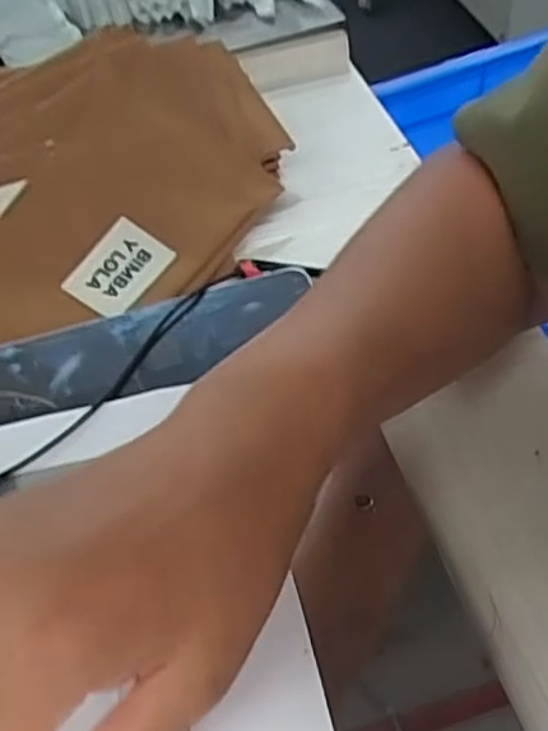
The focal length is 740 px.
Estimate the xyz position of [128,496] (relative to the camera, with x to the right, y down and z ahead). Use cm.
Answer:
(-4.1, 3.8, 20.9)

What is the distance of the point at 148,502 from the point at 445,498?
0.563ft

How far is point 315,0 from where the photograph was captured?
5.282 feet

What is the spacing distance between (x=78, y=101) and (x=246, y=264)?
13.8 cm

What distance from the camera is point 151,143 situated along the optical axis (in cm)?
49.4

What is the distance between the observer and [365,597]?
36.5cm

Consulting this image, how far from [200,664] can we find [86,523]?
0.05 metres

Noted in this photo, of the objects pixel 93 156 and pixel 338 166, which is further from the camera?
pixel 338 166

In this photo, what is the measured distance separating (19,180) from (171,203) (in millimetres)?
89

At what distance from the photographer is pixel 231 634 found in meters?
0.20

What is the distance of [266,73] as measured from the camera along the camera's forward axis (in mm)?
645

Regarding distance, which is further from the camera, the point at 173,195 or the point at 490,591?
the point at 173,195

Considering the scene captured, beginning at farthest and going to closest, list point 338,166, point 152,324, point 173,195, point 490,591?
point 338,166, point 173,195, point 152,324, point 490,591

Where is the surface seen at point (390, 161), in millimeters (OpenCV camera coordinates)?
(84, -134, 556)

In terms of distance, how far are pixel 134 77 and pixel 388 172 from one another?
0.563 ft

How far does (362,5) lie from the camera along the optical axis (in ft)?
8.65

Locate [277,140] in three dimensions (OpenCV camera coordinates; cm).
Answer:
(0.6, -15.1, 58.3)

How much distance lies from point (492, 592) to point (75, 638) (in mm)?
198

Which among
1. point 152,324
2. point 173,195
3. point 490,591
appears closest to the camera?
point 490,591

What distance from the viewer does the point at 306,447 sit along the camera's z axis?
228 millimetres

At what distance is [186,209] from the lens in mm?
487

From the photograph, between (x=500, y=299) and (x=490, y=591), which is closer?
(x=490, y=591)

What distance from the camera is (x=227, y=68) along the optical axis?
1.909ft
